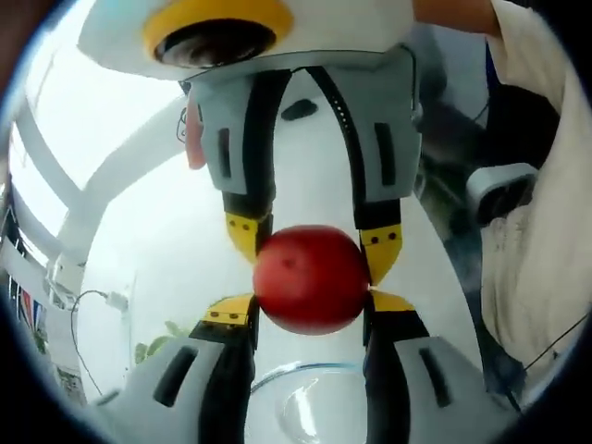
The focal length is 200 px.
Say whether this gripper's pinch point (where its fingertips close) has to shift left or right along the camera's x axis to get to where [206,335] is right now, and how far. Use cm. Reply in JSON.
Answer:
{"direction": "left", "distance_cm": 3.6}

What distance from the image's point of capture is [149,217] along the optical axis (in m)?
0.406

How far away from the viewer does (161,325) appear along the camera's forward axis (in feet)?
0.727

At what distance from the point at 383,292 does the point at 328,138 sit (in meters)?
0.337

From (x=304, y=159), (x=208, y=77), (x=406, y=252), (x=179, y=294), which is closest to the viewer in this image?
(x=208, y=77)

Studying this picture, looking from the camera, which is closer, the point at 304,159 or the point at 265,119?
the point at 265,119

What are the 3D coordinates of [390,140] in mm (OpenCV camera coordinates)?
(36, -29, 70)

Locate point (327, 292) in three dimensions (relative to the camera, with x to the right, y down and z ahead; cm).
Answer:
(1.3, 4.1, 9.4)

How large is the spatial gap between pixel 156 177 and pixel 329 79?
0.719m

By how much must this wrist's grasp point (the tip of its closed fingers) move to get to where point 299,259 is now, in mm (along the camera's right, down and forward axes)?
(0, -25, -21)

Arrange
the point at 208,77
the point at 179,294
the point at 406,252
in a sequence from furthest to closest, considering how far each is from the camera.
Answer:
the point at 179,294
the point at 406,252
the point at 208,77

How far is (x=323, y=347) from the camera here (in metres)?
0.171

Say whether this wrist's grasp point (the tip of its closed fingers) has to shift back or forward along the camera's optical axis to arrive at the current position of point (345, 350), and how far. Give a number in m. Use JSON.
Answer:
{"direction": "forward", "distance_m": 0.039}

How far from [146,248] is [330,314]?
0.452 m

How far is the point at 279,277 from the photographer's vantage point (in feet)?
0.332

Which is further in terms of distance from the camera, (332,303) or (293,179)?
(293,179)

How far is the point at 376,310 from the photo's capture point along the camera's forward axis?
8.4cm

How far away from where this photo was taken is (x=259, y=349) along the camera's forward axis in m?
0.183

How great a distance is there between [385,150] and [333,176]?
23.9cm

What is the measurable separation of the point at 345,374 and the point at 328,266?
15.0 centimetres

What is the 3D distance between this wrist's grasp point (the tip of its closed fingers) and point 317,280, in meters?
0.034

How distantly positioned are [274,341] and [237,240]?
145 millimetres

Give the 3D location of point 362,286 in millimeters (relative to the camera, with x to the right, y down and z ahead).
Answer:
(33, 42, 102)

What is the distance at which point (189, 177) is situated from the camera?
449 millimetres

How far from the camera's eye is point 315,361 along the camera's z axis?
0.163m

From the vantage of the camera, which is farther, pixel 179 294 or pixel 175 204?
pixel 175 204

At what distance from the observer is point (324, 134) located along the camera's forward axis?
0.388 metres
